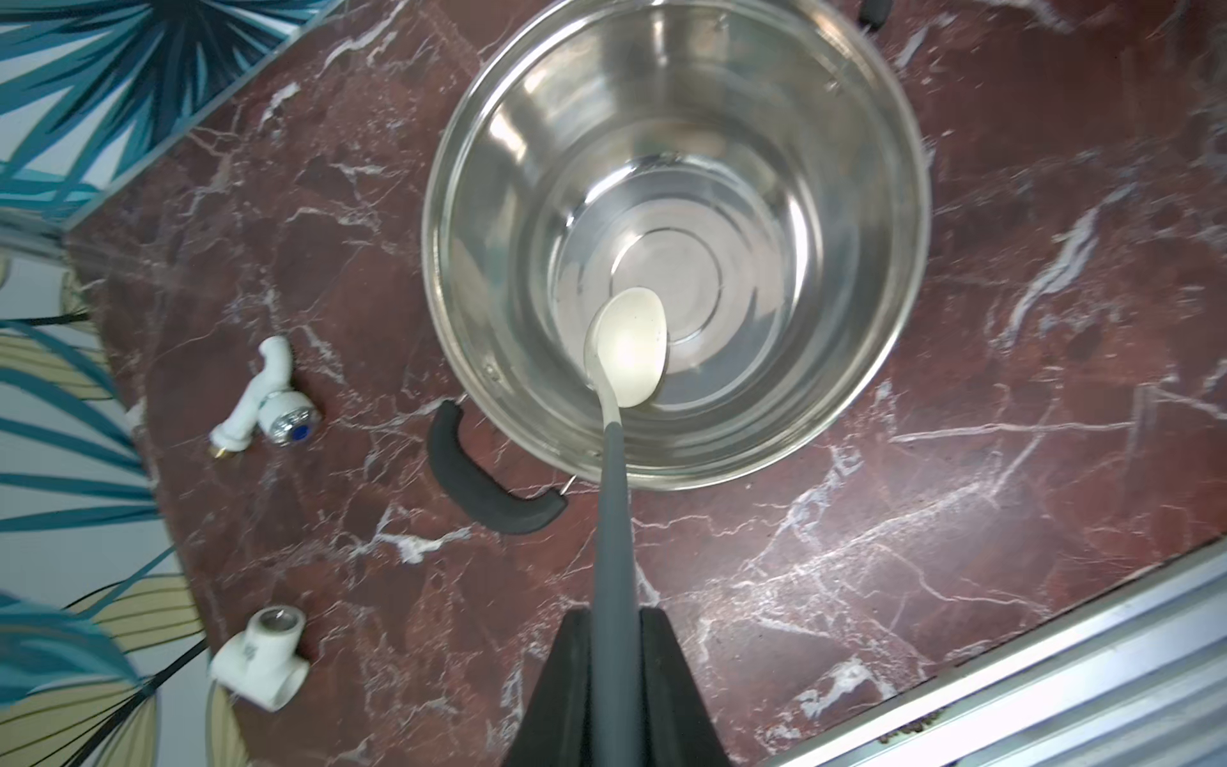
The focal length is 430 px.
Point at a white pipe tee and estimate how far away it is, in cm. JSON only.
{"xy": [263, 658], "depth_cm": 34.1}
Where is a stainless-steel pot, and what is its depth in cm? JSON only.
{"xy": [831, 199], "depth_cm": 26.1}
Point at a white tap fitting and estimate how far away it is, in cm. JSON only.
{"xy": [263, 398], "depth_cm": 36.2}
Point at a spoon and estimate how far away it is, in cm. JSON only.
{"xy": [612, 478], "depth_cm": 13.3}
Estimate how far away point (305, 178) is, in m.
0.403
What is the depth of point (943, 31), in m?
0.316
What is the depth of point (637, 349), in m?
0.300
